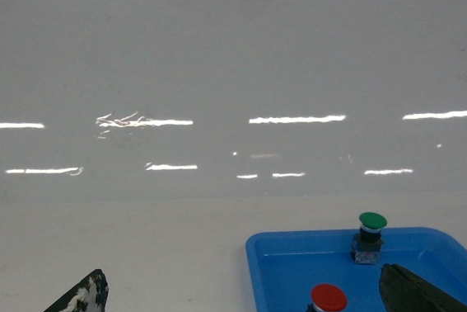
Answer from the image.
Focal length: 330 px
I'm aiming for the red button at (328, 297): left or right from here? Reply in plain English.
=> Aligning the TCP with the red button at (328, 297) requires a shift to the right.
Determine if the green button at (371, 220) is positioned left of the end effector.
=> no
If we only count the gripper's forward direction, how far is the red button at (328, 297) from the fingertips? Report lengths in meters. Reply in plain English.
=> Depth-wise, along the approach, the red button at (328, 297) lies in front of the fingers by 0.180 meters.
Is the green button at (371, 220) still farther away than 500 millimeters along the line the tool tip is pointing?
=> no
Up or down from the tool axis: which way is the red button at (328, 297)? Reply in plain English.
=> For pointing at the red button at (328, 297), the required vertical shift in the gripper frame is down.
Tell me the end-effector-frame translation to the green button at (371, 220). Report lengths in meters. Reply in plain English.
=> In the gripper's frame, the offset from the fingertips to the green button at (371, 220) is 0.219 meters right, 0.198 meters down and 0.330 meters forward.
